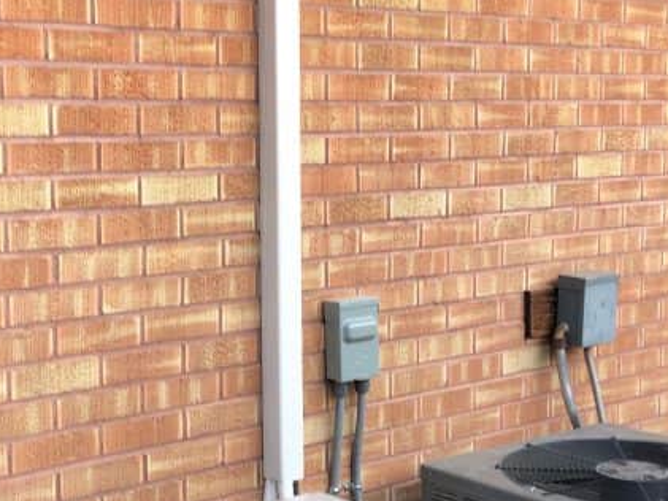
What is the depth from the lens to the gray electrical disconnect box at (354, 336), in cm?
323.2
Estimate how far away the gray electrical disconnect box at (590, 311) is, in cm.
382.4
